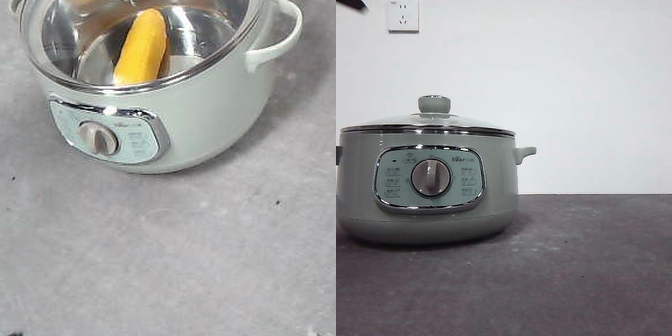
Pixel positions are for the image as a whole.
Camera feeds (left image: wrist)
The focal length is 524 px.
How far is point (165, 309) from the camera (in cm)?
49.0
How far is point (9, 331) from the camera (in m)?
0.506
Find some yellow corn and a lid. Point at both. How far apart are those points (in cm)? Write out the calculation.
Yellow corn: pixel (141, 48), depth ≈ 53.2 cm
Lid: pixel (141, 20), depth ≈ 56.1 cm
Gap across the image ≈ 4.1 cm
Depth gap = 56.1 − 53.2 = 2.9 cm
Total distance = √(gap across the image² + depth gap²) = √(4.1² + 2.9²) = 5.0 cm
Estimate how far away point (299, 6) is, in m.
0.643
